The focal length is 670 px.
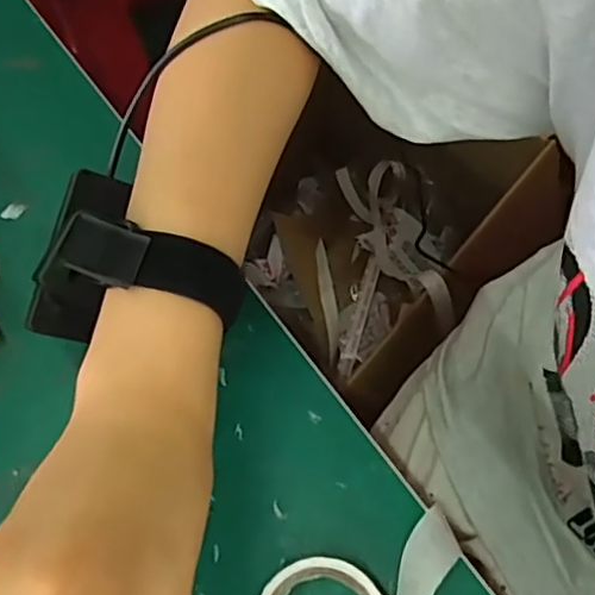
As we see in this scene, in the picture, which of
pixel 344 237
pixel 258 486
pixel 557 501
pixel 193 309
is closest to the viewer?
pixel 193 309

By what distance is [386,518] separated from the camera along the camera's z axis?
0.286 metres

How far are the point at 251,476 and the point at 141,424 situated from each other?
94 millimetres

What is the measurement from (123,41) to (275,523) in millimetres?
762

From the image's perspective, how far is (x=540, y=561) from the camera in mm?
435

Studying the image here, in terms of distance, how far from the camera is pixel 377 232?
0.910 metres

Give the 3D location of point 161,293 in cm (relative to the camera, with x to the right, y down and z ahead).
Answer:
(-4.7, -0.3, 24.0)

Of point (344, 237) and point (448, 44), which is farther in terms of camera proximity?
point (344, 237)

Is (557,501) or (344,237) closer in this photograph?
(557,501)

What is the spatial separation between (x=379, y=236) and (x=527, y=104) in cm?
61.3

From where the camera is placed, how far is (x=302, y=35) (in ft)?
0.884

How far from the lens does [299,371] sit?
12.27 inches

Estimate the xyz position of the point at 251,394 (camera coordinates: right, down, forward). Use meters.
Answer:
(-0.019, 0.041, 0.308)

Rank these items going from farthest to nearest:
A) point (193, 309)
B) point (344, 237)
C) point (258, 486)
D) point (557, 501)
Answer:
1. point (344, 237)
2. point (557, 501)
3. point (258, 486)
4. point (193, 309)

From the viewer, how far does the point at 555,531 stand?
0.436 metres

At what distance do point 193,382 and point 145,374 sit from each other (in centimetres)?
1.7

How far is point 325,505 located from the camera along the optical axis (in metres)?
0.291

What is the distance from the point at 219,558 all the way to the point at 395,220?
26.36 inches

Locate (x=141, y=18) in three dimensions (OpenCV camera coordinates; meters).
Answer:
(-0.206, -0.371, 0.848)

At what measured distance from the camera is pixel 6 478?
0.304 meters

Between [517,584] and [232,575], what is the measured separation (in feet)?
0.705

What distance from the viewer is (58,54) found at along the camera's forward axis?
0.390m
